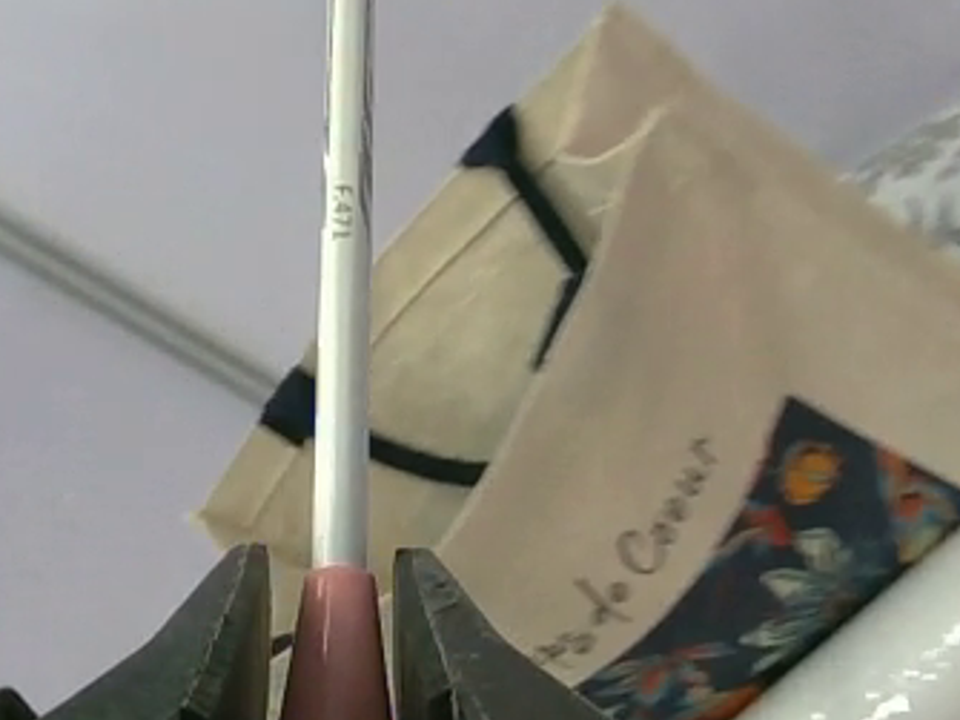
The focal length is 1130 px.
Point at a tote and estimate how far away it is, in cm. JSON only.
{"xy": [686, 397], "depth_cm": 38.4}
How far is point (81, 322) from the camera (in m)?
1.032
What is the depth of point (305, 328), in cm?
102.4
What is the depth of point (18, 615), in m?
0.912
